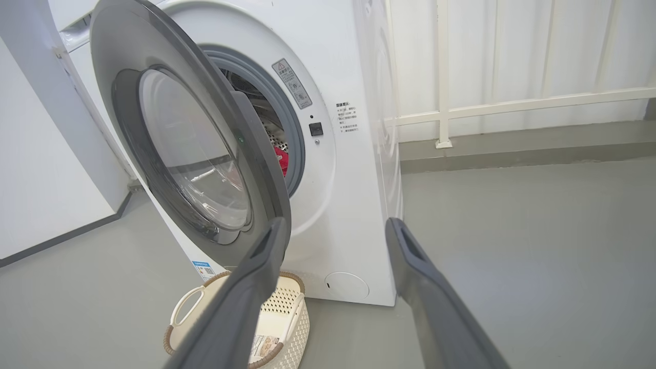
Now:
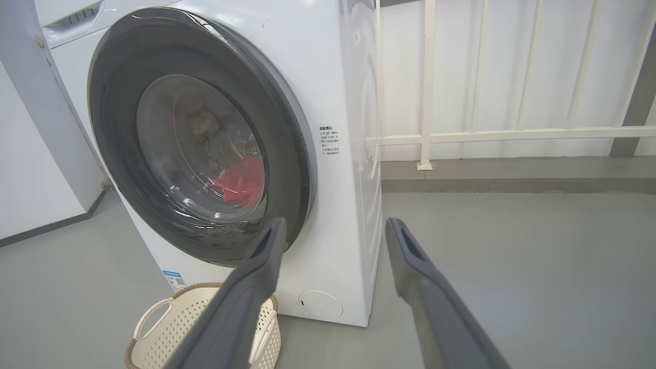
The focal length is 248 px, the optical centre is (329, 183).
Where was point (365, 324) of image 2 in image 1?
[392, 303]
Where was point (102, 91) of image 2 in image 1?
[119, 89]
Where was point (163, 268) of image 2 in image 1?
[193, 259]
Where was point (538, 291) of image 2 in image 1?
[572, 263]
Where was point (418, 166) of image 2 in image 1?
[437, 144]
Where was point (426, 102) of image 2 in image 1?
[442, 76]
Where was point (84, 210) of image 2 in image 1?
[113, 211]
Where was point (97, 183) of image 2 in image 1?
[122, 184]
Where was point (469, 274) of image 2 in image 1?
[497, 250]
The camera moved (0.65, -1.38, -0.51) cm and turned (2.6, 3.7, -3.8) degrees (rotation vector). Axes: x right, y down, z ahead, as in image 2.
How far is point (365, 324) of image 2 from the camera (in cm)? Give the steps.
Match in image 1: (392, 303)
Lens distortion: small
With the camera's turn undone = (392, 303) rotated by (-2.6, -3.7, 3.8) degrees = (368, 319)
Shift in y = 319 − 324 = -5 px, too small to triangulate
Estimated depth ≈ 52.9 cm
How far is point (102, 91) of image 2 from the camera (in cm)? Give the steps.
Match in image 1: (119, 89)
Lens distortion: too large to triangulate
Estimated depth ≈ 40.7 cm
